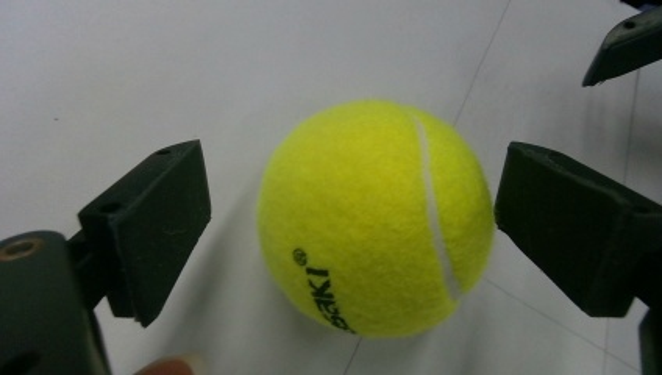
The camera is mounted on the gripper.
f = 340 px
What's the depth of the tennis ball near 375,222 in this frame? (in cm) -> 6.9 cm.
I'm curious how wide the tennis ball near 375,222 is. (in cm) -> 5.7 cm.
